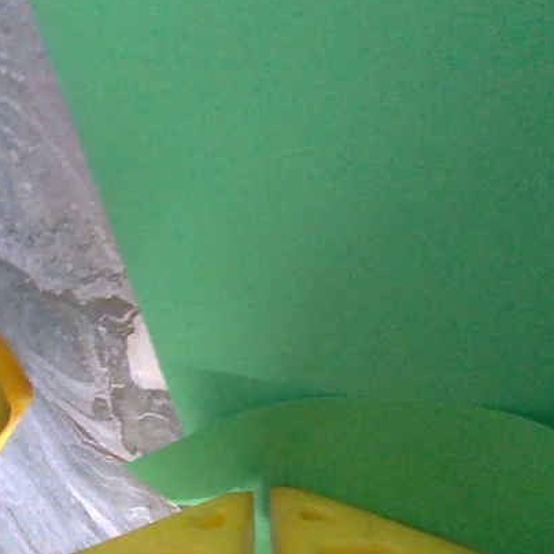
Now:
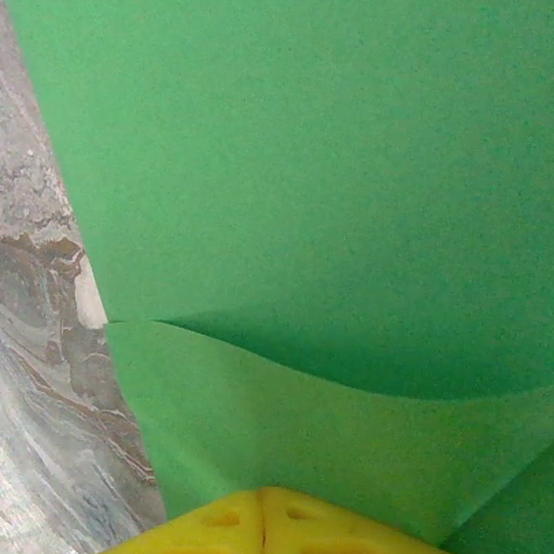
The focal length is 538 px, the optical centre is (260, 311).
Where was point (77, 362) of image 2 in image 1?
[129, 420]
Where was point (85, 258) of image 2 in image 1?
[139, 317]
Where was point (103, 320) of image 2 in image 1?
[160, 380]
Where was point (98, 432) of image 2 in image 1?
[153, 491]
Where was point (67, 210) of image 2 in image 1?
[118, 267]
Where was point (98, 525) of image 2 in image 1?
out of view
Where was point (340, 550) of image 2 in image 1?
moved
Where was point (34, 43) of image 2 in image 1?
[79, 94]
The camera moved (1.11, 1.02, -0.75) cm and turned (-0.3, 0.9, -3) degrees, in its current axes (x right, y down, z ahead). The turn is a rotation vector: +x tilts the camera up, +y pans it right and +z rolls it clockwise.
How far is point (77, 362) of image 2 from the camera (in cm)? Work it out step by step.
Match in image 1: (129, 420)
Lens distortion: small
Without the rotation = (129, 420) rotated by (0.3, -0.9, 3) degrees = (115, 410)
Shift in y = 410 - 362 = 48 px
Pixels from centre = 410 - 311 = 99 px
Depth = (focal length * move down - pixels from centre * move ahead) / shift = (538 * 1.02 - 99 * (-0.75)) / 48 = (548.76 - (-74.25)) / 48 = 623.01 / 48 = 13.0 cm
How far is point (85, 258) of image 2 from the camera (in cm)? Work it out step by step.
Match in image 1: (139, 317)
Lens distortion: small
Without the rotation = (139, 317) rotated by (0.3, -0.9, 3) degrees = (130, 308)
Shift in y = 308 - 258 = 50 px
Pixels from centre = 308 - 311 = -3 px
Depth = (focal length * move down - pixels from centre * move ahead) / shift = (538 * 1.02 - (-3) * (-0.75)) / 50 = (548.76 - 2.25) / 50 = 546.51 / 50 = 10.9 cm
